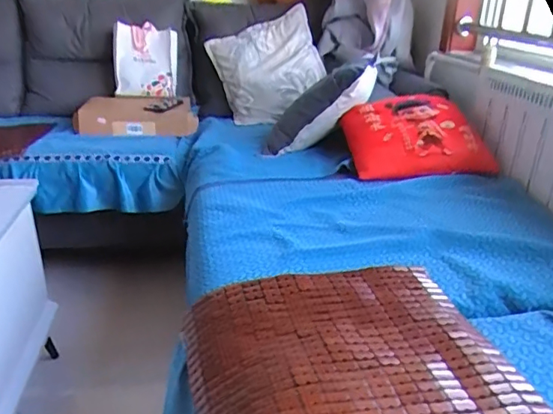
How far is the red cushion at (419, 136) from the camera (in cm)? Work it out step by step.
Endpoints: (347, 144), (481, 138)
Real size ≈ 35.2 cm
Size in the image = √((481 − 347)² + (144 − 138)²) = 134 px
Focal length ≈ 530 px
Distance = focal length × real size / size in the image = 530 × 35.2 / 134 = 139.2 cm
